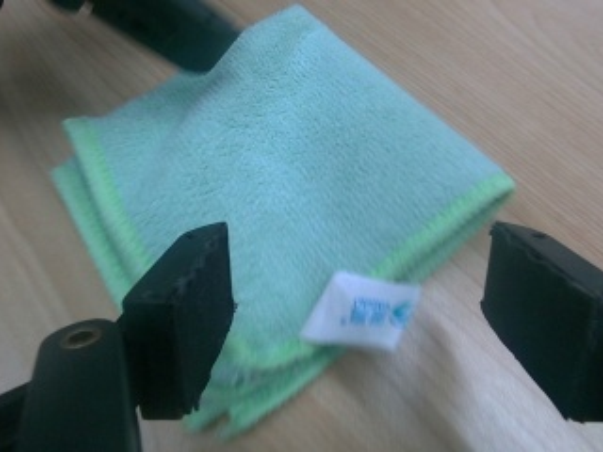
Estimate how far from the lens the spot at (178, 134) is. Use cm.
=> 16 cm
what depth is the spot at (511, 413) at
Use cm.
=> 12 cm
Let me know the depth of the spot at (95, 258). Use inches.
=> 6 in
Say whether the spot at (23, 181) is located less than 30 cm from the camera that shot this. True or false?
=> true
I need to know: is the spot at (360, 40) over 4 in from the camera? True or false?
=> true
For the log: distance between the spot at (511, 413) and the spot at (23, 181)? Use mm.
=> 203 mm
